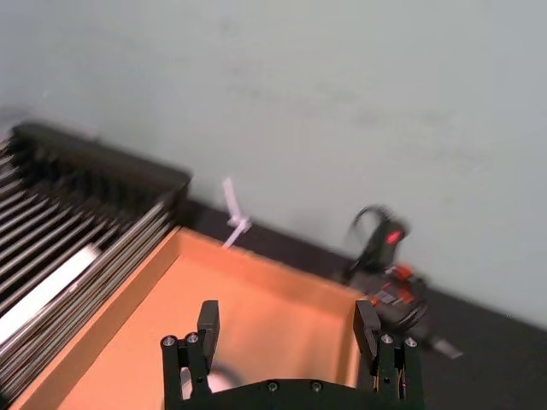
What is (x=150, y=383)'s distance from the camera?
260 millimetres

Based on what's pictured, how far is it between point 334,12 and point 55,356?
35.4 centimetres

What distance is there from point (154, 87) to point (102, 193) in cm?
14.2

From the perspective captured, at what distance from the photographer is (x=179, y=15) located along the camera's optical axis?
0.35 metres

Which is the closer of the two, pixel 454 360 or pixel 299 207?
pixel 454 360

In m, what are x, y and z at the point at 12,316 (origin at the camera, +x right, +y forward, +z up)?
(-0.170, 0.215, -0.069)

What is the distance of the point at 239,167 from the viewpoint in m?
0.42

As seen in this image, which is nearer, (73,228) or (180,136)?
(73,228)

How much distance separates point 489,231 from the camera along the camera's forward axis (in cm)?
35.1

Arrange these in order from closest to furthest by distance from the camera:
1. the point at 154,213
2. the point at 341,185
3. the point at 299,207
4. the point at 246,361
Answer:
the point at 246,361
the point at 154,213
the point at 341,185
the point at 299,207

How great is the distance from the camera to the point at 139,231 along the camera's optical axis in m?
0.29

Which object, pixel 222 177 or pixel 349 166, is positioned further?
pixel 222 177

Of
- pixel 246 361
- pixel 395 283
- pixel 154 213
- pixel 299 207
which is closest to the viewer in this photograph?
pixel 246 361

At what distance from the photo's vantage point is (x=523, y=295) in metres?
0.38

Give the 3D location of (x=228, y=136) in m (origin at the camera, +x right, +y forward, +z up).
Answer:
(-0.056, 0.404, 0.089)

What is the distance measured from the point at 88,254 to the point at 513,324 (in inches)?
17.11

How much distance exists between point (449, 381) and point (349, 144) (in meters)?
0.24

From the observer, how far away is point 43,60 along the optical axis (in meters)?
0.45

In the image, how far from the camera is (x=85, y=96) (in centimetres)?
45.4

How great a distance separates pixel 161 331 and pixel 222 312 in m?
0.06

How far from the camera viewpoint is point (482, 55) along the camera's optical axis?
0.912ft

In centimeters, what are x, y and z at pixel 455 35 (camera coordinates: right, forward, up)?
(14.9, 27.7, 14.6)

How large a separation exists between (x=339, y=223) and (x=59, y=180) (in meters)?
0.34
